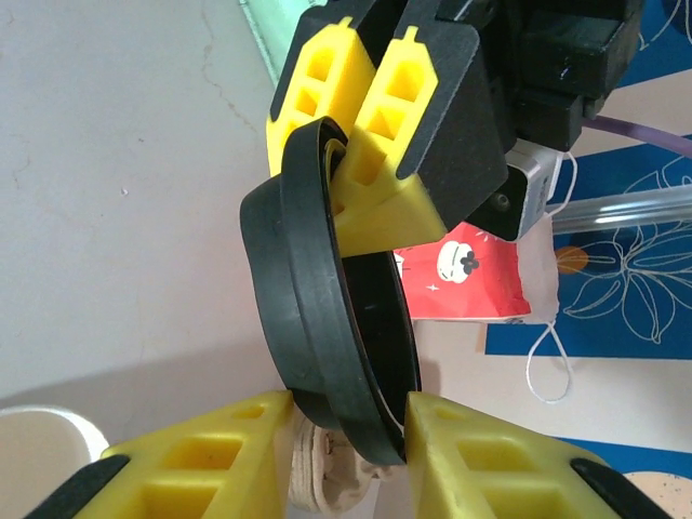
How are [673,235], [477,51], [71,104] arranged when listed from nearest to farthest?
[477,51], [71,104], [673,235]

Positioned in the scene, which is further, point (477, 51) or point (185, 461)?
point (477, 51)

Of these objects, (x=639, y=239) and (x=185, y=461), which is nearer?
(x=185, y=461)

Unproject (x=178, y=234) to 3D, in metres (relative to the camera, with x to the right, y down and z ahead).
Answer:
(-0.148, -0.023, 0.381)

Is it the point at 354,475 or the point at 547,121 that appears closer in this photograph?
the point at 547,121

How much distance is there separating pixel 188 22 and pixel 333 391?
447 millimetres

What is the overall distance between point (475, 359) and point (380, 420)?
695mm

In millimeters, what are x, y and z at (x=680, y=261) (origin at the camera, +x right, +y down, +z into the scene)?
(524, 2, 654)

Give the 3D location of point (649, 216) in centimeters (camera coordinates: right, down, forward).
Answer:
(51.2, -7.2, 70.4)

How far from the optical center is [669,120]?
0.598m

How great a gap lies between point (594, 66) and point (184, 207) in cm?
34.8

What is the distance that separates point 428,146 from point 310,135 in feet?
0.096

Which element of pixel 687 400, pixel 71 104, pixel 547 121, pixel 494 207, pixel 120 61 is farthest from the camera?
pixel 687 400

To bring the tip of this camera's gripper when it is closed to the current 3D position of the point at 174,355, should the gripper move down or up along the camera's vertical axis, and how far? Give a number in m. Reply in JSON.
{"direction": "down", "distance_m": 0.049}

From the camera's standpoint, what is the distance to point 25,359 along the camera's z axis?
273 millimetres

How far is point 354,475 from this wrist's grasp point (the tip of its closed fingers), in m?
0.413

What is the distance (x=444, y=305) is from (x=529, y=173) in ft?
0.832

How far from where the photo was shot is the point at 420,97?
106 mm

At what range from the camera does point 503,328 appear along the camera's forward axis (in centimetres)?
73.3

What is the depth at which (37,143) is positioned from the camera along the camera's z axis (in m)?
0.290

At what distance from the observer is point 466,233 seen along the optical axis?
15.75 inches

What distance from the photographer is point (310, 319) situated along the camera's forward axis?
0.077 meters

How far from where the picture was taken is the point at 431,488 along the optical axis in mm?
68

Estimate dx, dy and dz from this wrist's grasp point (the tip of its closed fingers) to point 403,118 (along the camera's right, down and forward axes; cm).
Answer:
(1.4, -7.0, 1.6)

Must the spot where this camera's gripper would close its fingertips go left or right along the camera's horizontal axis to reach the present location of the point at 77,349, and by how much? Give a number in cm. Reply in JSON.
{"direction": "left", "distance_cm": 19.1}

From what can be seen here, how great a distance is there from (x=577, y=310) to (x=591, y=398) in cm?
14.6

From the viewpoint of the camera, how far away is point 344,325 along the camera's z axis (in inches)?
2.96
